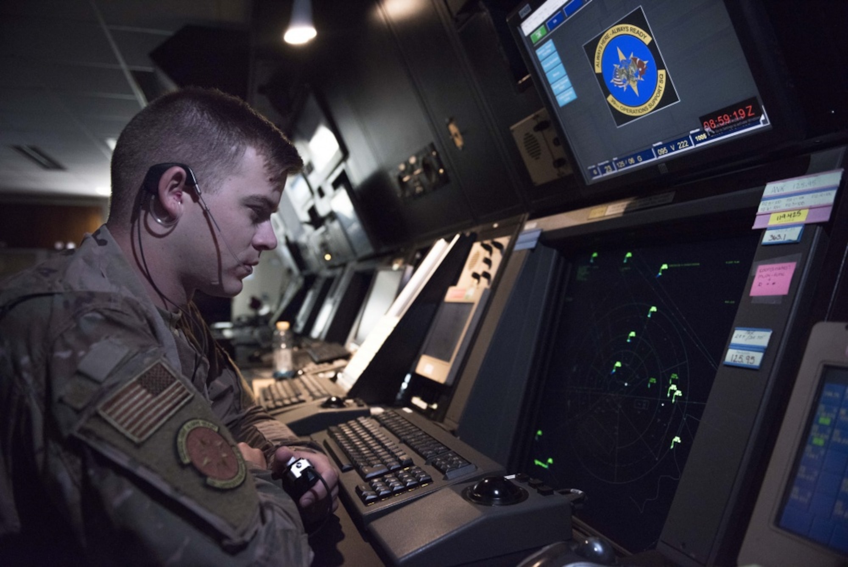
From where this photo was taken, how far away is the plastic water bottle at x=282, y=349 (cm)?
Roughly 215.4 cm from the viewpoint.
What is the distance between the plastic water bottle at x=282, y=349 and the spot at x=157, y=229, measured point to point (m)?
The distance is about 1.404 m.
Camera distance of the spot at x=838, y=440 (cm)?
About 56.5 cm from the camera.
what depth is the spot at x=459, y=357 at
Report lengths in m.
About 1.069 m from the camera.
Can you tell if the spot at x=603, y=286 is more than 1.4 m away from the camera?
No
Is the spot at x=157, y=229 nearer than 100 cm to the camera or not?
Yes
